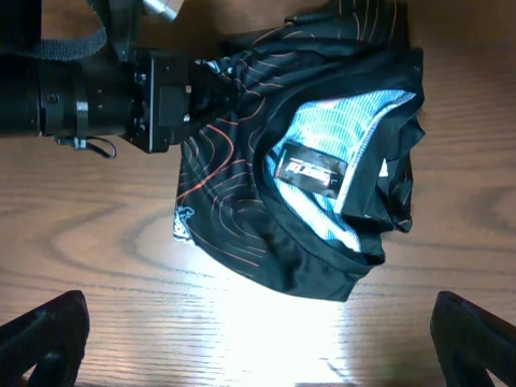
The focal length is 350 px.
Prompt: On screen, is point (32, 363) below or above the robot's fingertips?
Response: below

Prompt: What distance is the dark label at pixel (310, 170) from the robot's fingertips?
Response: 8.0 in

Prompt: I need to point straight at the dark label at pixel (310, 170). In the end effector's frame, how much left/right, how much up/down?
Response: right: 1.6 in / down: 1.2 in

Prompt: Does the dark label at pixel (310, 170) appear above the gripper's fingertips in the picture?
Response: yes

